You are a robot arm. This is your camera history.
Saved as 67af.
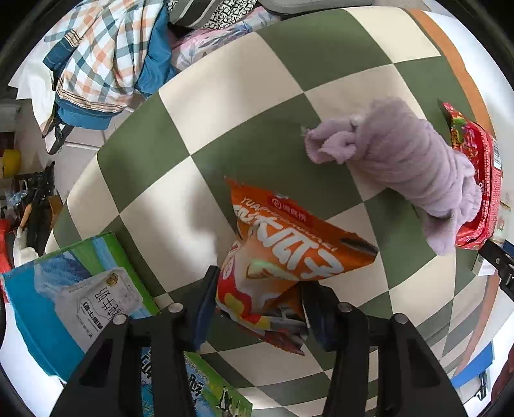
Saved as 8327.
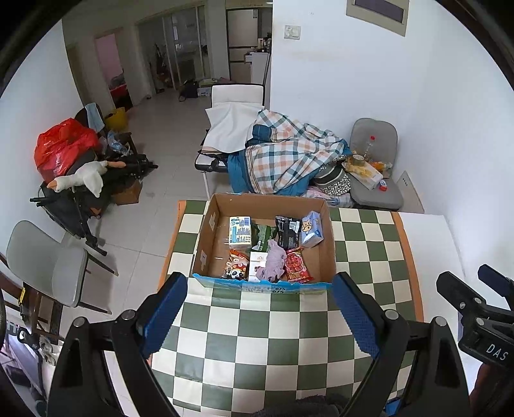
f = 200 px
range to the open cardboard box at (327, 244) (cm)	49.3
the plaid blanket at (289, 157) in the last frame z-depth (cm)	106.8
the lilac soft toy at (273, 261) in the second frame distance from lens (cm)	47.5
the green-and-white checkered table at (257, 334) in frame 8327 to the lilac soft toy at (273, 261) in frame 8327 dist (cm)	19.3
